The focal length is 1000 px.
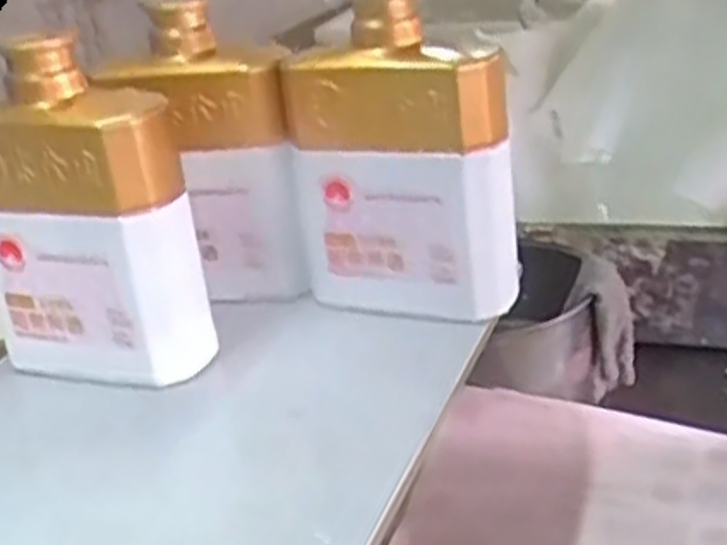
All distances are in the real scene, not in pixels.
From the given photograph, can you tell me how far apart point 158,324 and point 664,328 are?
37.0 cm

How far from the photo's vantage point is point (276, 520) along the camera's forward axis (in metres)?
0.59

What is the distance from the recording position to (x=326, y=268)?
549 mm

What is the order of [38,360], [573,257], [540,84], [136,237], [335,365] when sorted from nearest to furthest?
1. [136,237]
2. [38,360]
3. [335,365]
4. [573,257]
5. [540,84]

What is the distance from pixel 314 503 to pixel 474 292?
0.17 meters

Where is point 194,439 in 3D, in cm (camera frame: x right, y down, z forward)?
(-9.8, 9.7, 58.6)

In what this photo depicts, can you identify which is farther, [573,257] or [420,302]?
[573,257]

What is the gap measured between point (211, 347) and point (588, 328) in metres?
0.23

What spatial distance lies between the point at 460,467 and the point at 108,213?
0.25m

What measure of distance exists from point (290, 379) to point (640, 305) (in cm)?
26.1

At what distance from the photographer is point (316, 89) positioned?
50.4cm

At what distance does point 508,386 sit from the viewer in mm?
607

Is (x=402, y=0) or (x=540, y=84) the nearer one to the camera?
(x=402, y=0)

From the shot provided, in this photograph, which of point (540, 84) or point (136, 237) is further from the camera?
point (540, 84)

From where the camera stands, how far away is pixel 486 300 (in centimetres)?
51.0

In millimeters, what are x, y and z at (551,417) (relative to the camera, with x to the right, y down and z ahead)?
(111, 85, 590)

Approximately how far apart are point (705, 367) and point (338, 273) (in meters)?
0.29

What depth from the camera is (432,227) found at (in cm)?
49.9

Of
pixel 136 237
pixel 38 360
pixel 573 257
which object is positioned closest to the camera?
pixel 136 237

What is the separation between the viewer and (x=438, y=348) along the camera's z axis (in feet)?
1.77

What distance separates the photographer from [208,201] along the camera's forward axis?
0.56 m

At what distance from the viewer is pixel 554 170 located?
881 mm

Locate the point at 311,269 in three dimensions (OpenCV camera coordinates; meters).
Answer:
(-0.029, -0.001, 0.557)
